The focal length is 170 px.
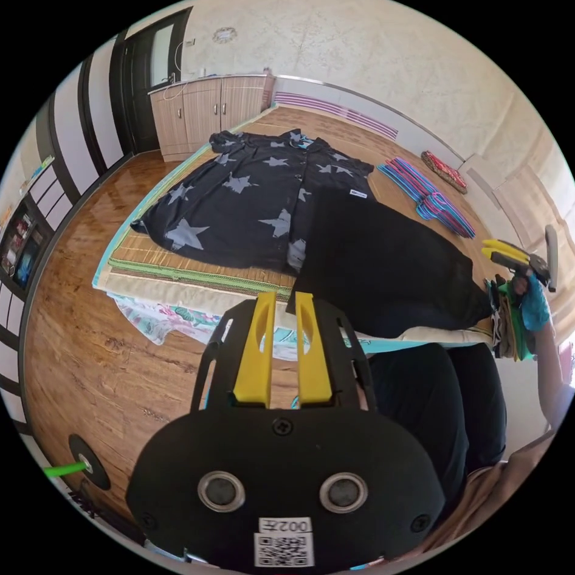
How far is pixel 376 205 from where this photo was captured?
0.392 meters

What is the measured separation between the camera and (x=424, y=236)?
1.228 ft

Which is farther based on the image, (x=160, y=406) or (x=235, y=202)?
(x=160, y=406)

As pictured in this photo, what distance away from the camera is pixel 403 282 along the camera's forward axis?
0.941 ft

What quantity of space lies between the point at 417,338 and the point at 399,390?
0.107 metres

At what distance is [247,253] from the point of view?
278 millimetres

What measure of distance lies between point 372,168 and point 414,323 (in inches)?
24.48

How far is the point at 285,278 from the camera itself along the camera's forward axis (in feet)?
0.898

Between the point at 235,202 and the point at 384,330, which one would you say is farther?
the point at 235,202

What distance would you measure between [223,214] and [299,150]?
1.520 feet

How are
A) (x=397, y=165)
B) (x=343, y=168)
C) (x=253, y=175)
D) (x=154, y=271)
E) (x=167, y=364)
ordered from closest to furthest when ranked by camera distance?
1. (x=154, y=271)
2. (x=253, y=175)
3. (x=343, y=168)
4. (x=397, y=165)
5. (x=167, y=364)

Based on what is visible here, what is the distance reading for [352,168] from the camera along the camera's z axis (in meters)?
0.520

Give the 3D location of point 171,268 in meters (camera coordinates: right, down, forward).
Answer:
(-0.197, -0.033, 0.252)

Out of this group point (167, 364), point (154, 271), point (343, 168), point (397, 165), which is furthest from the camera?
point (167, 364)

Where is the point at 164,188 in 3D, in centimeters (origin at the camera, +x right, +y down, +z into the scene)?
(-33.4, -27.1, 35.2)

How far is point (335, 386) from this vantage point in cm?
6.2

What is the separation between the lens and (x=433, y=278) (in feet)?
1.004

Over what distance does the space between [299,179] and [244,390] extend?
19.03 inches

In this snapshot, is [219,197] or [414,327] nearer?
[414,327]

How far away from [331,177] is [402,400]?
23.99 inches

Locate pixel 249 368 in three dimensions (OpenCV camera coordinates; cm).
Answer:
(-1.7, 3.5, 7.0)

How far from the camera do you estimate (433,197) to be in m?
0.421
